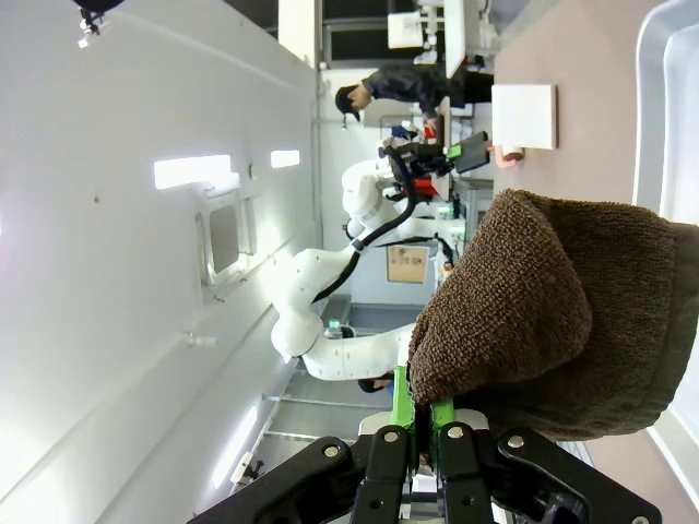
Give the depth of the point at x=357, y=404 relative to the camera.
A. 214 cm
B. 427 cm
B
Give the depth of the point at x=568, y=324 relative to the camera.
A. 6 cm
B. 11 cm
B
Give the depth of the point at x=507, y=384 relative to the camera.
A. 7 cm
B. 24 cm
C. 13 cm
C
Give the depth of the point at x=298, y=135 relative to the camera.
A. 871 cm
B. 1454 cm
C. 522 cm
C
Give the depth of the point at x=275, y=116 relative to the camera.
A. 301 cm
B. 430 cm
B
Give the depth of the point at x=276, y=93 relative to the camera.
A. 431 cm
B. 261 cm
A
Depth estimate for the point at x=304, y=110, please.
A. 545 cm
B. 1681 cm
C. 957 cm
A
